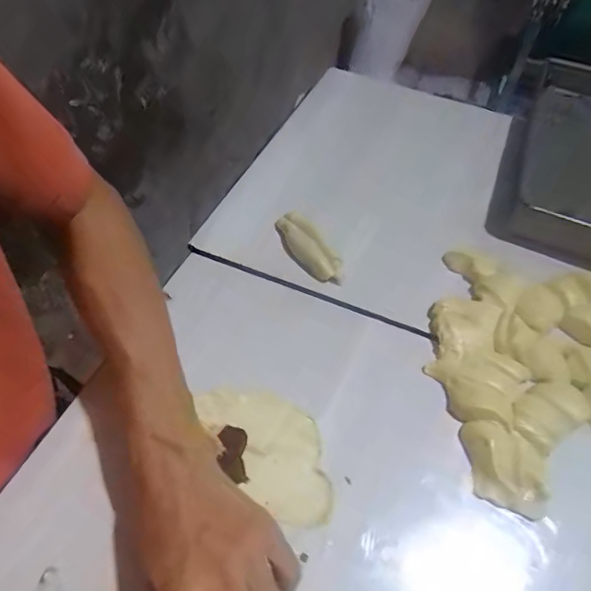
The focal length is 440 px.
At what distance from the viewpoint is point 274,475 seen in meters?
0.351

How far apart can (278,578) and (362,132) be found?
345 mm

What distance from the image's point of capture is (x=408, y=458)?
1.527ft

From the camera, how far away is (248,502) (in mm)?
290

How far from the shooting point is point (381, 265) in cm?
50.5

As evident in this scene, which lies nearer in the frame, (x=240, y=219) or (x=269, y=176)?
(x=269, y=176)

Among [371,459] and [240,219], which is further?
[240,219]

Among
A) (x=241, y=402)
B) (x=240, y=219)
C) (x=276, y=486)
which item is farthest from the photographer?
(x=240, y=219)

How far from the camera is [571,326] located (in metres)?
0.456

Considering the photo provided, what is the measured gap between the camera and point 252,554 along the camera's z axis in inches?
10.33

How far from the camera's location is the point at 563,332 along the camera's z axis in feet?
1.481

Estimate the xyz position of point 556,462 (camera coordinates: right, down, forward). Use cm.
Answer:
(26.2, 16.8, 43.9)

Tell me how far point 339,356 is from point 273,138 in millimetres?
247

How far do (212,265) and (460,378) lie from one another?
0.283 m

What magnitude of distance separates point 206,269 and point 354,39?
0.283 metres

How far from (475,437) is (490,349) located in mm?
96

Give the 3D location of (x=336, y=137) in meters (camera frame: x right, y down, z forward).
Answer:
(0.039, -0.150, 0.416)

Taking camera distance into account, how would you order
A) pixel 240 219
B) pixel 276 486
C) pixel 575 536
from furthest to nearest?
pixel 240 219, pixel 575 536, pixel 276 486

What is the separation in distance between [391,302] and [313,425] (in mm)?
211

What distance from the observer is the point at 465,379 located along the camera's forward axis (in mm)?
398

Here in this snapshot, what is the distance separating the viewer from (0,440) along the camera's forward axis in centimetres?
32.0

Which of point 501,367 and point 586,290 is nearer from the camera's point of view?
point 501,367

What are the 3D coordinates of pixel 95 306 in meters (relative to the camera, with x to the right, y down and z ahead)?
(-0.152, 0.008, 0.332)
